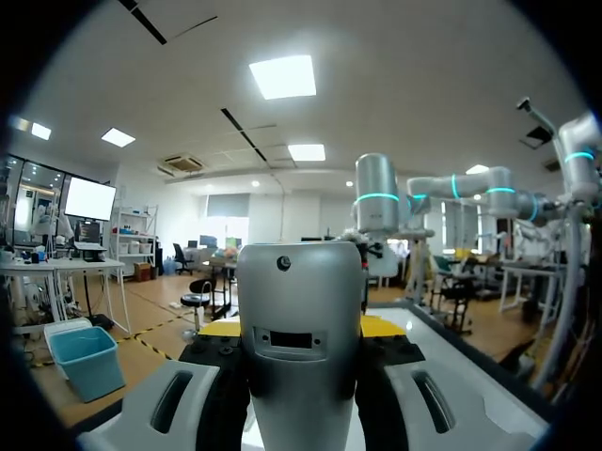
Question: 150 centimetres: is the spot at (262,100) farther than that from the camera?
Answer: Yep.

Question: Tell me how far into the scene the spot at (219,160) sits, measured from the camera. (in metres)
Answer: 3.595 metres.

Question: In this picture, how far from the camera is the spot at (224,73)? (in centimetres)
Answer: 138.5 centimetres.

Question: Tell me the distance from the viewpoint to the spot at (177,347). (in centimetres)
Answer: 133.5 centimetres.

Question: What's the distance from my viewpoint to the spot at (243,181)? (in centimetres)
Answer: 465.4 centimetres.

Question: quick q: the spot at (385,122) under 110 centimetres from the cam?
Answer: Nope.

